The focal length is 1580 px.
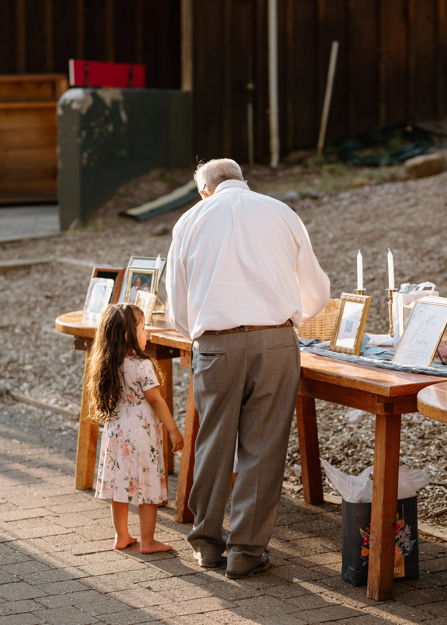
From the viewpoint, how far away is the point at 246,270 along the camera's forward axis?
648 centimetres

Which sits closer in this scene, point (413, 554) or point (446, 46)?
point (413, 554)

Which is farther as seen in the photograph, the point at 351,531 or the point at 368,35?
the point at 368,35

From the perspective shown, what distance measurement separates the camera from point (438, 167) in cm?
1908

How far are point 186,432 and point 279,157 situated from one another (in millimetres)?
16463

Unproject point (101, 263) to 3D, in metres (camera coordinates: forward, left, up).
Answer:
(17.12, 1.32, 0.54)

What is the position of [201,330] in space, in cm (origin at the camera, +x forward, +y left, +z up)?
(655, 9, -7)

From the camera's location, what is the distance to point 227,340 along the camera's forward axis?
654cm

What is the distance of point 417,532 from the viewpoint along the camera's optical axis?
6719mm

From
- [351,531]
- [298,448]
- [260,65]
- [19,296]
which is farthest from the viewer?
[260,65]

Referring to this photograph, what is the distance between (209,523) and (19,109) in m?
19.5

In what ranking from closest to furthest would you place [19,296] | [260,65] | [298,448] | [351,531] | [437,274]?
[351,531] → [298,448] → [437,274] → [19,296] → [260,65]

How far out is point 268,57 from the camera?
23.8m

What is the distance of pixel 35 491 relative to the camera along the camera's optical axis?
8.80 metres

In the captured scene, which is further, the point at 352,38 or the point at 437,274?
the point at 352,38

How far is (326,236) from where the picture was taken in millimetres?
16203

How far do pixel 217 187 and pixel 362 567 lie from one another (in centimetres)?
174

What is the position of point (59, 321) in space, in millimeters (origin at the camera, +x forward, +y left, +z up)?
(8875, 921, -52)

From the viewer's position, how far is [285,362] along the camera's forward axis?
21.7 feet

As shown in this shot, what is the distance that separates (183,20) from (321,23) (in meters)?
2.61

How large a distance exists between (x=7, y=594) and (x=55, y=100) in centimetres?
1968

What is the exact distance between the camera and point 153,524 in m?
7.31

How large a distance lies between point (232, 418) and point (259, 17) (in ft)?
57.2
